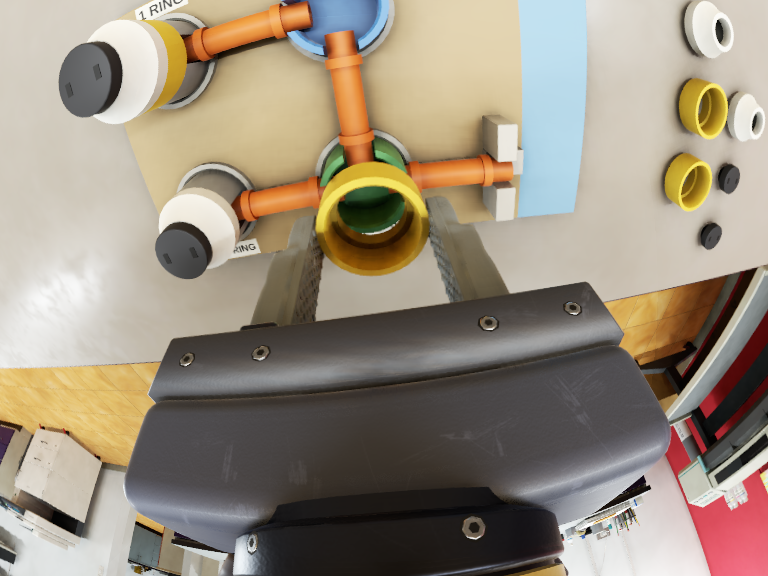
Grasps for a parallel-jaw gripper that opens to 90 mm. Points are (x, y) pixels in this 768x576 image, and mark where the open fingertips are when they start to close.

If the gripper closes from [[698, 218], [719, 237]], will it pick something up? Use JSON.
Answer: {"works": true}

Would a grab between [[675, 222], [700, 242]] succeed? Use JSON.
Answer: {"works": false, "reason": "finger_hits_object"}

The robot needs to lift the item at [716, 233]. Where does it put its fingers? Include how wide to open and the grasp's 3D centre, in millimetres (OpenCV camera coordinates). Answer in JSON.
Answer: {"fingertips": [[695, 250], [718, 213]], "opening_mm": 54, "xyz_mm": [364, -63, 269]}

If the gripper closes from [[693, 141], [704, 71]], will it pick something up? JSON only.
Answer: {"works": true}

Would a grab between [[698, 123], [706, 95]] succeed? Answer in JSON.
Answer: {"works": false, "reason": "too_narrow"}

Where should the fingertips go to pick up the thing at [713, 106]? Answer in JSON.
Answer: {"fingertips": [[687, 142], [702, 68]]}

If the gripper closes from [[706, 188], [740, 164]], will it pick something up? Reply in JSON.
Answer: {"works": true}

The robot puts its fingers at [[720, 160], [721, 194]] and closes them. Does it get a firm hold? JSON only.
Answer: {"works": true}

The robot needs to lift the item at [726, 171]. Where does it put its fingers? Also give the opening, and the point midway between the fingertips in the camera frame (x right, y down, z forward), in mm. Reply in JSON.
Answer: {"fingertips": [[715, 197], [732, 153]], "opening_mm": 53, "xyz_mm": [355, -117, 225]}

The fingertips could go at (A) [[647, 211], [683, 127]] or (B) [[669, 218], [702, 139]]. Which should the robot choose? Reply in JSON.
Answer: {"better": "B", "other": "slips"}

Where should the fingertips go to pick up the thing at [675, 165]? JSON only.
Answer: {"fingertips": [[665, 209], [696, 144]]}

